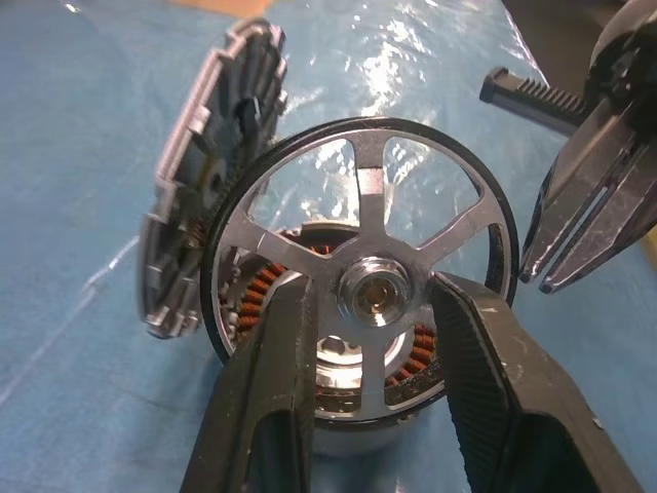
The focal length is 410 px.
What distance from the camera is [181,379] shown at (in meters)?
0.16

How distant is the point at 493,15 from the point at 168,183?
26.12 inches

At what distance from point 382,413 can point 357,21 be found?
50.0 cm

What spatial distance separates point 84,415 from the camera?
0.14m

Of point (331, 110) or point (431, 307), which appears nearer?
point (431, 307)

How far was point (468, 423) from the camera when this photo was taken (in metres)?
0.07

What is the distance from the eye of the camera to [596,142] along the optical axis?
112mm

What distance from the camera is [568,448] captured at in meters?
0.05

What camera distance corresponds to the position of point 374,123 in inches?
3.64

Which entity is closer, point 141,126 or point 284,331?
point 284,331

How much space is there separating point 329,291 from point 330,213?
0.15 meters

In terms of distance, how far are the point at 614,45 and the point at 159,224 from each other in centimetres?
15.0

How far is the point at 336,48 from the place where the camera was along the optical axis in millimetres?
420

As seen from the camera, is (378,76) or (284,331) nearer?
(284,331)

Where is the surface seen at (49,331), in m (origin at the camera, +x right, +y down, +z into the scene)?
(-0.117, 0.034, 0.165)

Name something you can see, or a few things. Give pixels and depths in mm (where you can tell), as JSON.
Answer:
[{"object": "spoked rotor", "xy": [358, 205]}, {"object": "lid", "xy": [211, 175], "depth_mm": 96}]

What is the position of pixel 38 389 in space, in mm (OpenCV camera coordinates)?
(-110, 53, 148)

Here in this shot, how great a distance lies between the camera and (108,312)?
0.17 meters
